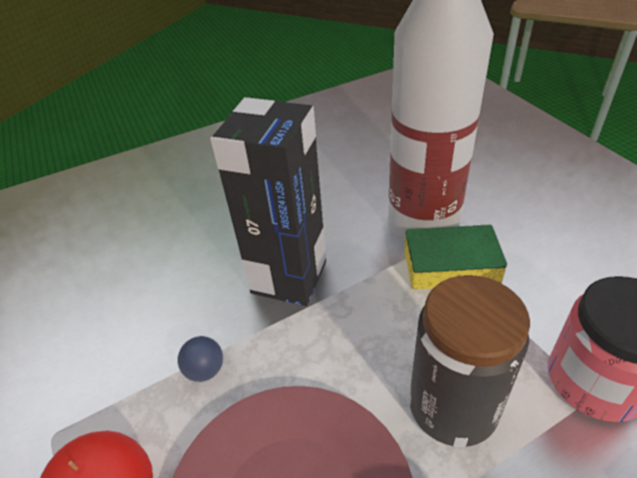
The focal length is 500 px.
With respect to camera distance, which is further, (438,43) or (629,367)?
(438,43)

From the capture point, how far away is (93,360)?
0.51m

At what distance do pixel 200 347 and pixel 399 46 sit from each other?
32.8 cm

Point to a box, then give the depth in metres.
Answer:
(274, 196), 0.437 metres

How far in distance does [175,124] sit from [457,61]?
6.678 feet

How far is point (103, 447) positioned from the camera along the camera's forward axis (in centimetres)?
36.6

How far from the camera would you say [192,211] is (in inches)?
26.16

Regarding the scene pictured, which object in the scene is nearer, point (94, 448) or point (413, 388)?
point (94, 448)

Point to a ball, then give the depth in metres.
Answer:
(200, 358), 0.454 metres

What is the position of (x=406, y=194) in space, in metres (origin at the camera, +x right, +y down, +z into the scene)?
(0.097, -0.049, 0.549)

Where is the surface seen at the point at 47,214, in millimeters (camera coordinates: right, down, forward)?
(-370, -33, 681)

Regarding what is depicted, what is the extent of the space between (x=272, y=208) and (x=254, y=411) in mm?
180

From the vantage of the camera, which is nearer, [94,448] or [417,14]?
[94,448]

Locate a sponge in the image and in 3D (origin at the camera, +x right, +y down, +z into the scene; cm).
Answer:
[453,254], at (14.3, 1.6, 53.2)

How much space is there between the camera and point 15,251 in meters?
0.63

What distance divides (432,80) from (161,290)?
1.198ft

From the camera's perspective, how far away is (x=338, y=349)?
496mm

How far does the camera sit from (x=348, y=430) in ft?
1.39

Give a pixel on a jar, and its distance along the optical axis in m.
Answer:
[467,358], 0.331 m

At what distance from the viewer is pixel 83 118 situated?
238.5 cm

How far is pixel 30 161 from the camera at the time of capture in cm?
214.4
